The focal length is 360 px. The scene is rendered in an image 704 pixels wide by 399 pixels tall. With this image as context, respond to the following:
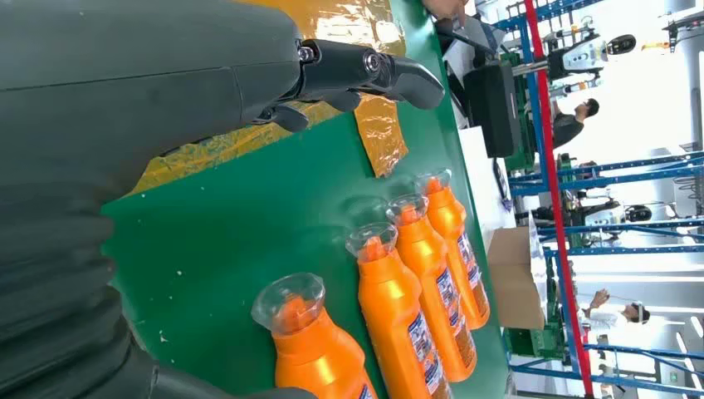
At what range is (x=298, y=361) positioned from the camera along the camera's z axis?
29.0 centimetres

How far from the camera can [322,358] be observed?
29.4cm

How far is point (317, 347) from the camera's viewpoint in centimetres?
29.3

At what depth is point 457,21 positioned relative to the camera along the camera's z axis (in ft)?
2.606

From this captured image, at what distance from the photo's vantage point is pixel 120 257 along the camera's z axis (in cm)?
21.8

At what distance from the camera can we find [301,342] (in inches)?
11.28
